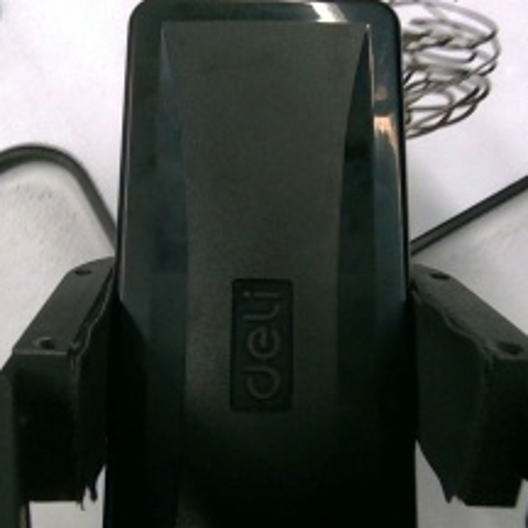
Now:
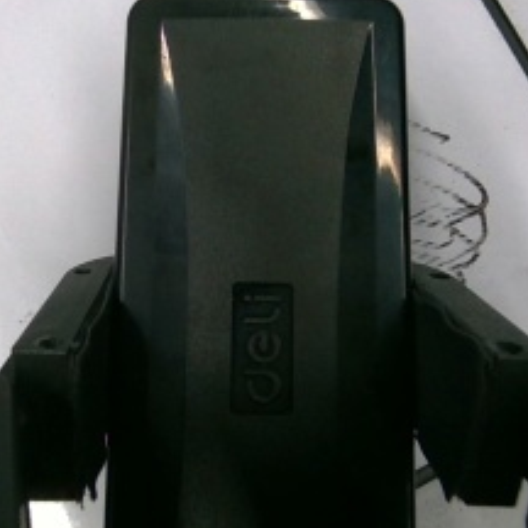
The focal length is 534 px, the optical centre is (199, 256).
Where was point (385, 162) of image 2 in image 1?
moved
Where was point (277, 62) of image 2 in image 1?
moved
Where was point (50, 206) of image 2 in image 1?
hidden
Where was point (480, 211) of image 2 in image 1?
[491, 38]
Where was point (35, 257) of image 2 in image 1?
hidden
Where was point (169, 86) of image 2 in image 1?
moved
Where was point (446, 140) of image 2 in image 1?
out of view
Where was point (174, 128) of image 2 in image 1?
moved
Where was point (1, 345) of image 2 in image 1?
hidden
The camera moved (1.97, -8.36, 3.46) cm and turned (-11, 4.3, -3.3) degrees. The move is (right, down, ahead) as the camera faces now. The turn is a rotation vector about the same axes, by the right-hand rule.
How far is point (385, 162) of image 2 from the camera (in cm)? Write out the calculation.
Match in image 1: it moved, so can't triangulate
Depth by eye ~ 8.0 cm
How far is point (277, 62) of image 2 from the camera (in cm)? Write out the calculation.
Match in image 1: it moved, so can't triangulate
Depth by eye ~ 8.2 cm
